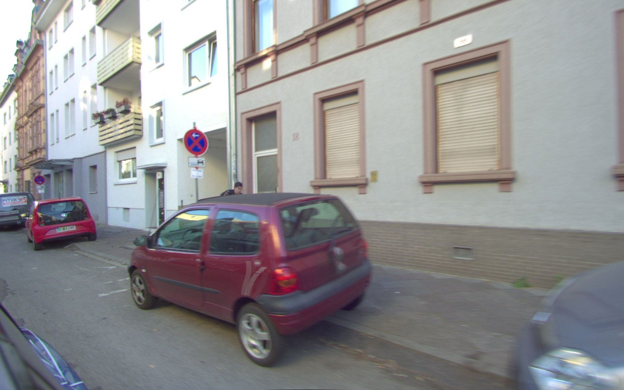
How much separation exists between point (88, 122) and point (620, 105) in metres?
20.4

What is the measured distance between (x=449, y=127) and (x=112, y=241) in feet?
33.7

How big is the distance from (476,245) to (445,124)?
2.02 m

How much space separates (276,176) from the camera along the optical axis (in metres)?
8.39

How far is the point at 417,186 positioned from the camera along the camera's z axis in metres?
5.70

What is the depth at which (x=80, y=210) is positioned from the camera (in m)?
10.3

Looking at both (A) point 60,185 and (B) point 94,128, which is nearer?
(B) point 94,128

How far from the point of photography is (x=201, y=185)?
11.9 metres

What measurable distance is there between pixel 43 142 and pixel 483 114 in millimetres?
28333

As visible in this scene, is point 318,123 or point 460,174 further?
point 318,123

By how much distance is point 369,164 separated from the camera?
6.29 metres

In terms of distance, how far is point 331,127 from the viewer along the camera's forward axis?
704cm

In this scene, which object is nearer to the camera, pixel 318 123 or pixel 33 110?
pixel 318 123

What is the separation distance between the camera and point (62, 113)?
66.9 ft

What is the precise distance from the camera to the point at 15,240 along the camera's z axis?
11.9 metres

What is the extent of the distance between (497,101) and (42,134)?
94.2ft

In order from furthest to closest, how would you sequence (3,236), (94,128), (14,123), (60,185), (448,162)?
(14,123)
(60,185)
(94,128)
(3,236)
(448,162)

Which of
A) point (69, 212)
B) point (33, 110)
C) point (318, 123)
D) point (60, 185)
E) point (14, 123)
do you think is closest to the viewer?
point (318, 123)

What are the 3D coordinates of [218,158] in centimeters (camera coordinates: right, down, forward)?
(-341, -131, 1246)

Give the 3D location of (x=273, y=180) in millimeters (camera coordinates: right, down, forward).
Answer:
(-915, -349, 8770)

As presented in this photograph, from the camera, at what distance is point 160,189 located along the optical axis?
1188cm

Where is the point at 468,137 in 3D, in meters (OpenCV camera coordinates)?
(2.62, -0.89, 5.26)

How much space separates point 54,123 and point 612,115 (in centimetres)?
2747
